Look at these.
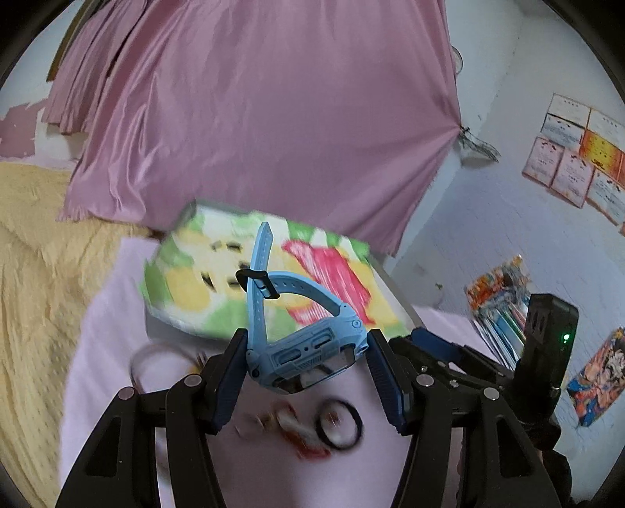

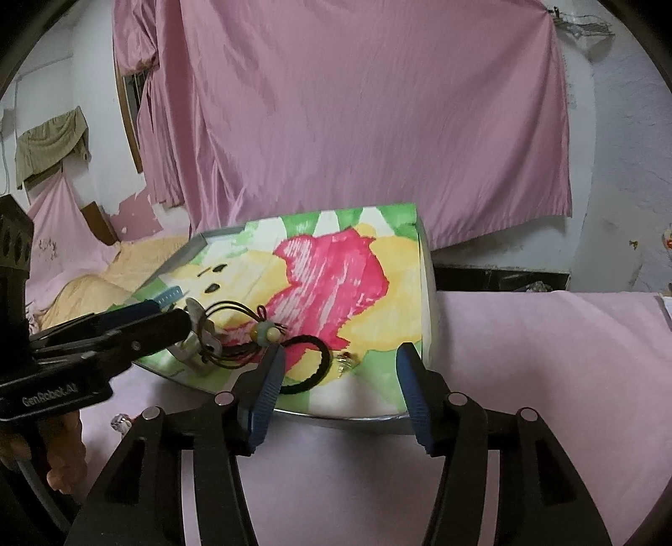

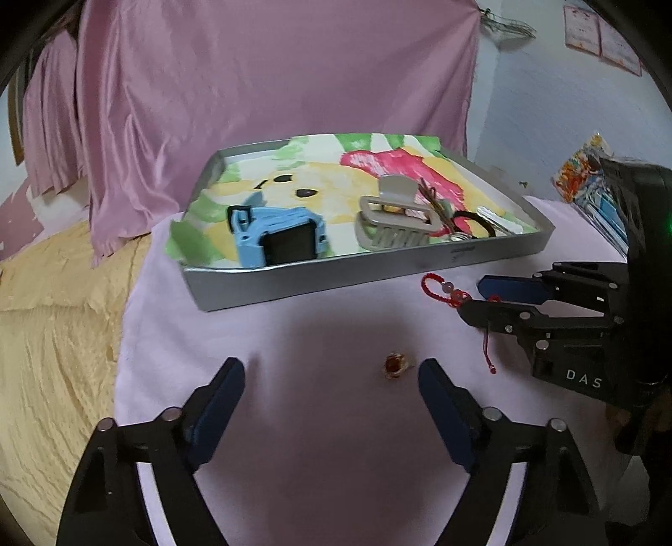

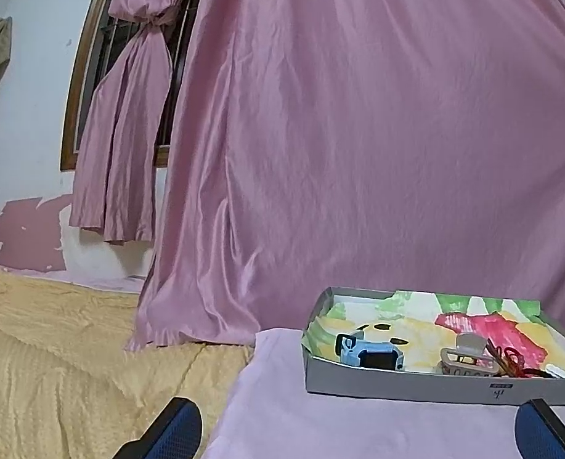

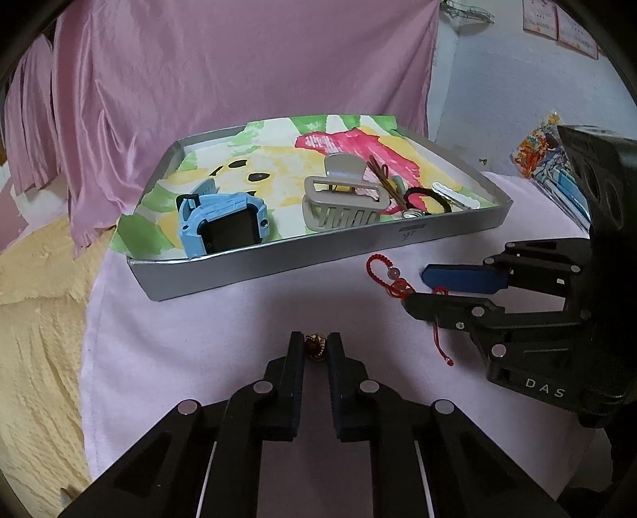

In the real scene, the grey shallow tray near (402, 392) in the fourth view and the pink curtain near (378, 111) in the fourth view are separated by 99.5 centimetres, point to point.
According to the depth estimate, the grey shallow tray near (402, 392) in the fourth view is 30.2 centimetres from the camera.
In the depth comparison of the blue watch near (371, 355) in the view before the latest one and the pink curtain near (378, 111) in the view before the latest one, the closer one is the blue watch.
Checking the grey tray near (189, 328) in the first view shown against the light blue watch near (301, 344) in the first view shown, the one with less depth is the light blue watch.
